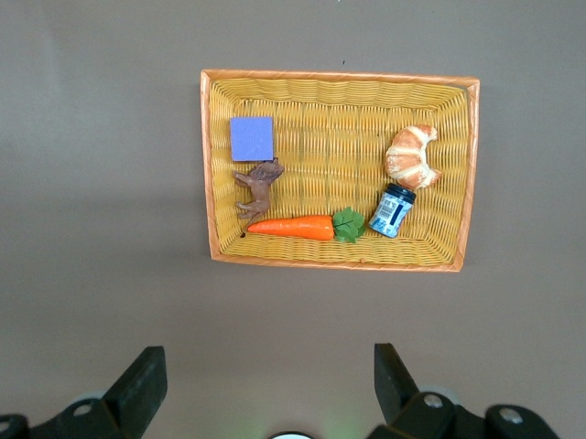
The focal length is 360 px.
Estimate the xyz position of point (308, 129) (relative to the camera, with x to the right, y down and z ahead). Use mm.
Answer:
(21, -146, 566)

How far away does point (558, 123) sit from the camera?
557 mm

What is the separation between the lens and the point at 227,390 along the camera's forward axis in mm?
667

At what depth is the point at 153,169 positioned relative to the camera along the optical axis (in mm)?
592

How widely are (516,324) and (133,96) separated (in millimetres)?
764

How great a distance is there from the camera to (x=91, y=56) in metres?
0.56

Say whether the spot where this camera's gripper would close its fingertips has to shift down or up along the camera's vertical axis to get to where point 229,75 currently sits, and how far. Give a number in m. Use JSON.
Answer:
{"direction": "up", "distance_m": 0.263}

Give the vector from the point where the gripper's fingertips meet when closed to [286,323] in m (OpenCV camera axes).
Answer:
(-0.005, 0.124, 0.473)

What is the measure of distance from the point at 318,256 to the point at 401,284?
16.9cm

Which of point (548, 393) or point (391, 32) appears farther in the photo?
point (548, 393)

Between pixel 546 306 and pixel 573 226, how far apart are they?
147 millimetres

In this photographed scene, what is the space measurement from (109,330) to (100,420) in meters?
0.64

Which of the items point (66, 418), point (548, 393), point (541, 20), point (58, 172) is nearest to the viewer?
point (66, 418)

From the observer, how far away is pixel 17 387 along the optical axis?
2.226 feet

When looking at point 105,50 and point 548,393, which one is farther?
point 548,393

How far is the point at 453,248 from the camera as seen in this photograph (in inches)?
21.68

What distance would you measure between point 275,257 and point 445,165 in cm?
30.4

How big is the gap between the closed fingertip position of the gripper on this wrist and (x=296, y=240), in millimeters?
422

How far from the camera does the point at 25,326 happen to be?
0.65 m

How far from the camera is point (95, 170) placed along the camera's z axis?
595 mm

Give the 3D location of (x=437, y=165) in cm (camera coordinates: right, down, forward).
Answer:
(22.6, -8.8, 56.2)

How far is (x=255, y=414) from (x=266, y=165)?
0.47 m

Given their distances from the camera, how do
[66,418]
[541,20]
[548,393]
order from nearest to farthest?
[66,418]
[541,20]
[548,393]

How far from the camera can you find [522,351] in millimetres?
635

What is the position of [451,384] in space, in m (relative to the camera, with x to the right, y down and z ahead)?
(0.291, 0.304, 0.651)

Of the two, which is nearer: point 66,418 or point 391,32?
point 66,418

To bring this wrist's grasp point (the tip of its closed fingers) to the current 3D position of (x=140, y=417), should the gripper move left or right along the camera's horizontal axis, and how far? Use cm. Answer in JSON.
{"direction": "left", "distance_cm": 4.3}
